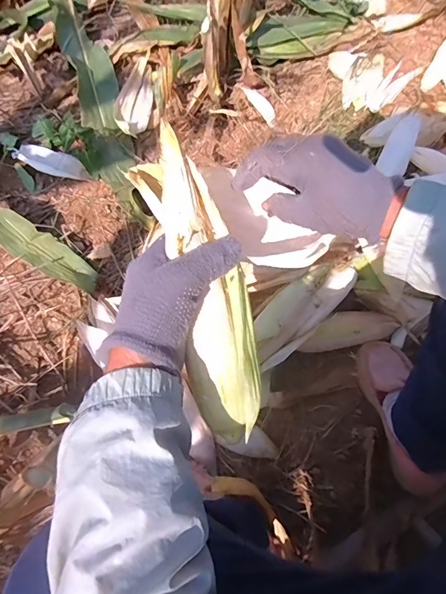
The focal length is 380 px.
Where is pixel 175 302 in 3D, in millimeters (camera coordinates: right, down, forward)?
(-30, 4, 243)

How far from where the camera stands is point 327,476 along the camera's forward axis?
24.14 inches

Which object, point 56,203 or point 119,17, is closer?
point 56,203

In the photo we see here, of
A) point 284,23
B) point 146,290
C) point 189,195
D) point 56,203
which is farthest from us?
point 284,23

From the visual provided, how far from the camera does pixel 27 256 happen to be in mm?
740

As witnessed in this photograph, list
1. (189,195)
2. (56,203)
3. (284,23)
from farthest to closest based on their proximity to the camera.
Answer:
(284,23), (56,203), (189,195)

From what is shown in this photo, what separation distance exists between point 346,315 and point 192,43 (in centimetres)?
74.3

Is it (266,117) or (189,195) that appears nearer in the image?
(189,195)

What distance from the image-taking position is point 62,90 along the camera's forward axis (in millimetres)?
903

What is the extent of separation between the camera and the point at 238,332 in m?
0.29

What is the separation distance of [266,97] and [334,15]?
0.32m

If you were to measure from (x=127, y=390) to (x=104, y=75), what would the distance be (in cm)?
92.1

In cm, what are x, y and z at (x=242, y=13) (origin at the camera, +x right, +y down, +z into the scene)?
(4.4, -64.2, 86.2)

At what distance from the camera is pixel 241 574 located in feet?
0.97

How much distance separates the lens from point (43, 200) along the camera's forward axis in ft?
2.75

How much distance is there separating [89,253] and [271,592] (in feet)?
2.02

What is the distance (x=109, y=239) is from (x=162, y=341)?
58.2 cm

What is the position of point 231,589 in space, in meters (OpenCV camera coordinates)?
(0.006, 0.221, 0.287)

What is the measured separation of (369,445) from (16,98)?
108.4 cm

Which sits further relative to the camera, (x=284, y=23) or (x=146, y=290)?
(x=284, y=23)

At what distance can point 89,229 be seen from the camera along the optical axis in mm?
789

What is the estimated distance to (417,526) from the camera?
577 mm

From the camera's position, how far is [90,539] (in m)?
0.19
